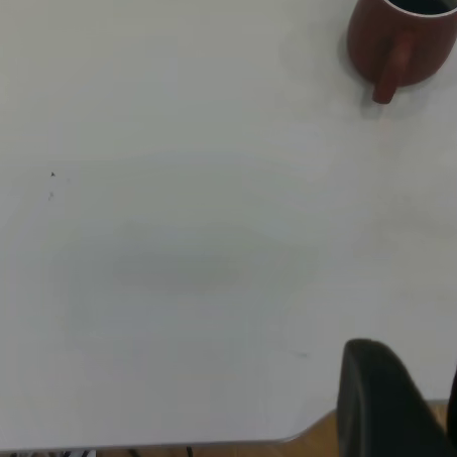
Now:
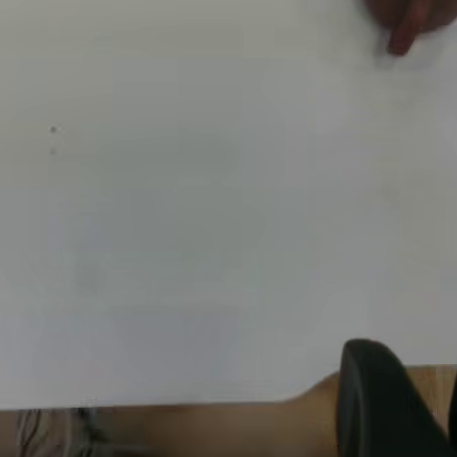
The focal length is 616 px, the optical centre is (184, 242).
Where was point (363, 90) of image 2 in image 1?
[352, 137]
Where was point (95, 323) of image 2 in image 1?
[88, 360]
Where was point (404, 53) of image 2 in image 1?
[387, 102]
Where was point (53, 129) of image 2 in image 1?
[53, 174]
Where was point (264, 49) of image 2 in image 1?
[255, 103]
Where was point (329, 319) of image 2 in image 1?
[330, 353]
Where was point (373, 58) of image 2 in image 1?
[359, 108]
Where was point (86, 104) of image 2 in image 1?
[84, 152]
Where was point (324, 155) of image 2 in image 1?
[317, 196]
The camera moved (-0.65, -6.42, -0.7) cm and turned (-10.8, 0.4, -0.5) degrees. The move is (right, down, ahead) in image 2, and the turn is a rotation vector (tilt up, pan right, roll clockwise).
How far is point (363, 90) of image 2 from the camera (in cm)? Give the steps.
Same point in image 1: (352, 137)
Lens distortion: small
Corrected for the turn = (352, 137) rotated by (10.8, -0.4, 0.5) degrees = (357, 14)
Shift in y = 14 − 90 = -76 px
Pixels from centre = 14 − 242 = -228 px
Depth = (focal length × move down − pixels from centre × move ahead) / shift = (616 × (-6.42) − (-228) × (-0.7)) / (-76) = (-3954.72 − 159.6) / (-76) = -4114.32 / (-76) = 54.1 cm
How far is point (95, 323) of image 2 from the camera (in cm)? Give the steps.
Same point in image 1: (88, 360)
Lens distortion: small
Corrected for the turn = (88, 360) rotated by (10.8, -0.4, 0.5) degrees = (85, 242)
Shift in y = 242 − 323 = -81 px
Pixels from centre = 242 − 242 = 0 px
Depth = (focal length × move down − pixels from centre × move ahead) / shift = (616 × (-6.42) − 0 × (-0.7)) / (-81) = (-3954.72 − 0) / (-81) = -3954.72 / (-81) = 48.8 cm
